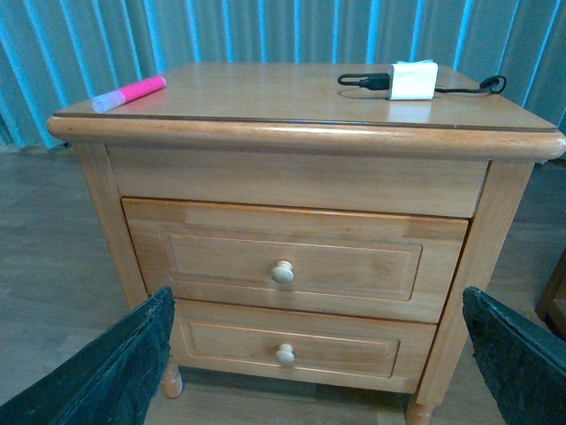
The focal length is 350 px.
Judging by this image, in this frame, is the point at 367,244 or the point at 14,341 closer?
the point at 367,244

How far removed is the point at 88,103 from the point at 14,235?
2.859ft

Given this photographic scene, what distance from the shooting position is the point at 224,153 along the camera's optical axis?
33.0 cm

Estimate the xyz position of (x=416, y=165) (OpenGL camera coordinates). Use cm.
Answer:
(11.8, 4.6, -30.9)

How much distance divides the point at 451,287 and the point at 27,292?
2.941ft

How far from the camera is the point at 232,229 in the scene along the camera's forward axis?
0.38m

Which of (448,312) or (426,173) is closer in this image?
(426,173)

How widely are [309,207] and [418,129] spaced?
0.12 metres

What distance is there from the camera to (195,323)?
1.544 feet

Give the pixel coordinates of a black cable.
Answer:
(378, 81)

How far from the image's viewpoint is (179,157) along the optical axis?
33.9cm

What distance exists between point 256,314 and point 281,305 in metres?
0.04

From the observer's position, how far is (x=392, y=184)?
1.060ft

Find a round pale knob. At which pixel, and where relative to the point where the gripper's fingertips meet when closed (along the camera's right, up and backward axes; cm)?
(281,272), offset (-1.0, -3.8, -28.4)

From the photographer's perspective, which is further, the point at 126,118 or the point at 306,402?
the point at 306,402

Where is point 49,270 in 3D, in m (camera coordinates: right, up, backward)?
(-0.587, -0.134, -0.873)

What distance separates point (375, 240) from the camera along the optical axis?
0.36m

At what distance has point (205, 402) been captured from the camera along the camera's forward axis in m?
0.58

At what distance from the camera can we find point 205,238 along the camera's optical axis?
15.35 inches
